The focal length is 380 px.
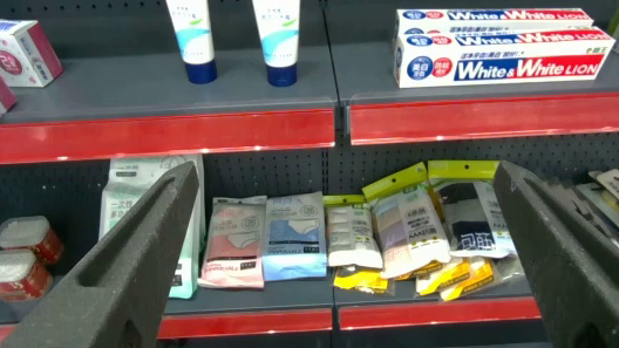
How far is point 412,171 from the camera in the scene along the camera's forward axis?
0.810 meters

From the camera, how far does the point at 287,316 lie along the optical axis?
69.5 cm

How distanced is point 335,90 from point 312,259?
1.277 ft

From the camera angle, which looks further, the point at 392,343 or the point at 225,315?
the point at 392,343

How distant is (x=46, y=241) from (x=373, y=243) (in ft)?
2.063

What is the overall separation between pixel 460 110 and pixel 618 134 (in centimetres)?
63.9

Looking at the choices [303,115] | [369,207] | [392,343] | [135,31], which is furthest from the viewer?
[392,343]

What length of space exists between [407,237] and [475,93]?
0.370m

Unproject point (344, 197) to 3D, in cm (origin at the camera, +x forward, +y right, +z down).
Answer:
(86.3, 7.6, 5.3)

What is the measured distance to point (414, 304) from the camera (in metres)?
0.686

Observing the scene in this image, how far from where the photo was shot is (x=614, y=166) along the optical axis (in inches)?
33.94

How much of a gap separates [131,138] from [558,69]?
45.0 centimetres

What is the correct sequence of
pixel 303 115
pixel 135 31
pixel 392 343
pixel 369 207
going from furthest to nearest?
pixel 392 343 → pixel 369 207 → pixel 135 31 → pixel 303 115

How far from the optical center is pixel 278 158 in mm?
833

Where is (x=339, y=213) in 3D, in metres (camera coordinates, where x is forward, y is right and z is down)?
(0.804, 0.061, 0.083)

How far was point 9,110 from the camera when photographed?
0.418 meters

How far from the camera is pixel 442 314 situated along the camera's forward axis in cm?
69.0

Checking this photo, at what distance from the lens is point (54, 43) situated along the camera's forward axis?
21.85 inches

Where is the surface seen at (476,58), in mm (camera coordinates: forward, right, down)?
(398, 168, -116)

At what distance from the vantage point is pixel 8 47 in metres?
0.426

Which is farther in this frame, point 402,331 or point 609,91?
point 402,331

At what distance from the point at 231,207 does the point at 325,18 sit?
1.393 ft

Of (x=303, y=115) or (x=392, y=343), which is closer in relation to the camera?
(x=303, y=115)
